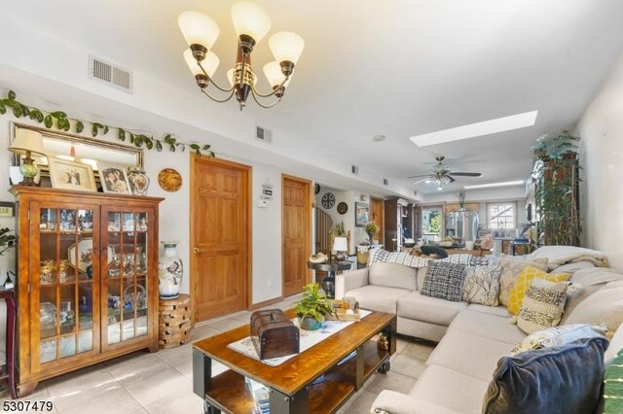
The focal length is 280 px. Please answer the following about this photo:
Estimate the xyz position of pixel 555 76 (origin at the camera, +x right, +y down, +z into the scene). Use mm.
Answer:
(2089, -1122, 2416)

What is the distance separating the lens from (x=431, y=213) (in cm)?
1078

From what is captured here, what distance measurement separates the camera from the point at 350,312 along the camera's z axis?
219 cm

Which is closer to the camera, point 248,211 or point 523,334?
point 523,334

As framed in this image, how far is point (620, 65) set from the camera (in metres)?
2.16

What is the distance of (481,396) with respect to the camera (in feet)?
4.25

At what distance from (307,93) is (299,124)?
84 centimetres

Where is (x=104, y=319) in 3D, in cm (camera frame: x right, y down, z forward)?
(-171, 93, 233)

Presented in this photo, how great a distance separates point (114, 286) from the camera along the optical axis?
2.45 m

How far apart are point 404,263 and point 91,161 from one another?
3.46 m

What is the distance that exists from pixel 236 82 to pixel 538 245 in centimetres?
450

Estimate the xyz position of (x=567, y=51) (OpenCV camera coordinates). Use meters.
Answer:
(1.87, -1.14, 2.06)

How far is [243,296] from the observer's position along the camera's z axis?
4.03m

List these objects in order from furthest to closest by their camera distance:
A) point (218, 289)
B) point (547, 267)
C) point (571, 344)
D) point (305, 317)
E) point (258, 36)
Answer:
point (218, 289)
point (547, 267)
point (305, 317)
point (258, 36)
point (571, 344)

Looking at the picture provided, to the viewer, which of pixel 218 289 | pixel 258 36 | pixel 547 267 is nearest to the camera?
pixel 258 36

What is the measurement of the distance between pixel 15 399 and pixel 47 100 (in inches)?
87.1

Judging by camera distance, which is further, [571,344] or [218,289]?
[218,289]

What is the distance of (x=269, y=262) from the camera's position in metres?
4.36

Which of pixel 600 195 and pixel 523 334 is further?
pixel 600 195

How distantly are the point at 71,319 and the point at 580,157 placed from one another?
539 centimetres

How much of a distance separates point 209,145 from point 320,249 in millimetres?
4503

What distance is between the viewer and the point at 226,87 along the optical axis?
2.68 metres

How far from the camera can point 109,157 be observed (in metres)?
2.69
